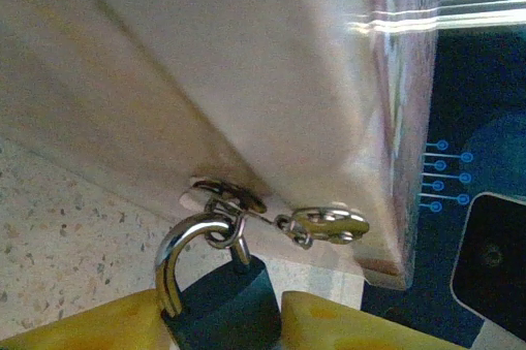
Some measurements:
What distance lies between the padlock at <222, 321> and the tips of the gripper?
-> 11 mm
